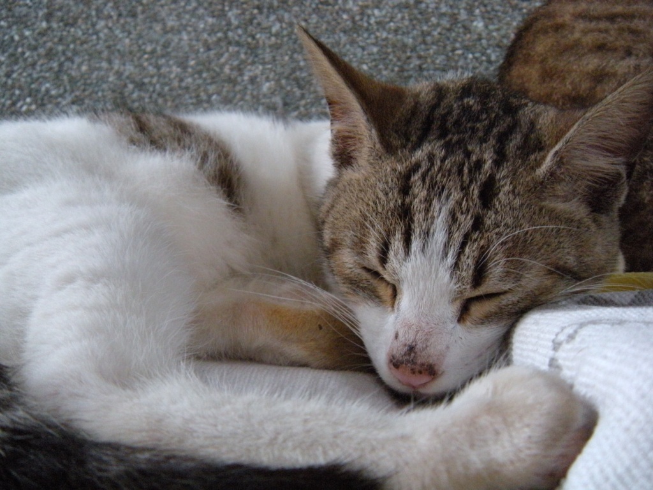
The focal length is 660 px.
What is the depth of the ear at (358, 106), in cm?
24.8
